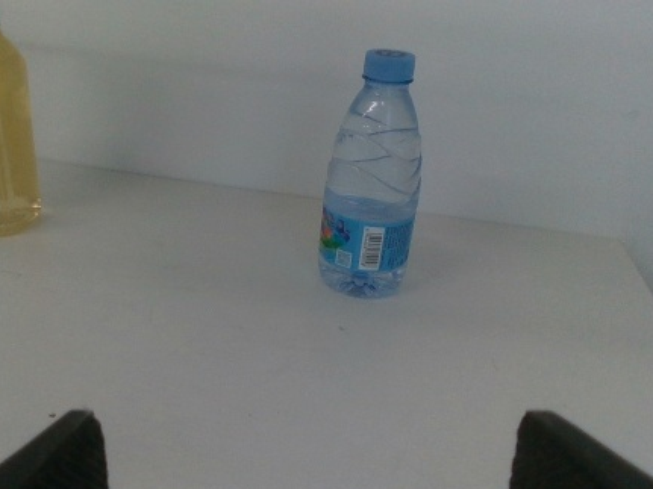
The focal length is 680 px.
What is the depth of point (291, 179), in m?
0.653
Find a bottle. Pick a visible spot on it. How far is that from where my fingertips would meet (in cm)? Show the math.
Where the fingertips would meet: pixel (314, 455), depth ≈ 11.9 cm
Bottle: pixel (376, 158), depth ≈ 44.7 cm
Forward = object depth - fingertip depth = 44.7 - 11.9 = 32.8 cm
Right of the fingertips ≈ 5.8 cm
Down from the fingertips ≈ -10.6 cm
Distance = √(forward² + right² + down²) = √(32.8² + 5.8² + (-10.6)²) = 35.0 cm
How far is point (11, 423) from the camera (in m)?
0.358
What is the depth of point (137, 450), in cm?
34.7
